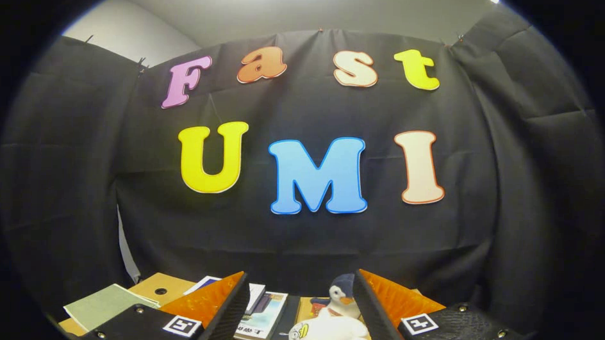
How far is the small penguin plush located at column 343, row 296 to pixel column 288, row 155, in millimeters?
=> around 546 mm
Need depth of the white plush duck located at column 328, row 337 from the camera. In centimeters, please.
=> around 28.6 cm
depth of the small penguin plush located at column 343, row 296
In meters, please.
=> around 0.379 m
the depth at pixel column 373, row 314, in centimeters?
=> around 8.3 cm
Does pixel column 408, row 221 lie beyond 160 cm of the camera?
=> no
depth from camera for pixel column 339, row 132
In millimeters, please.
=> around 735 mm
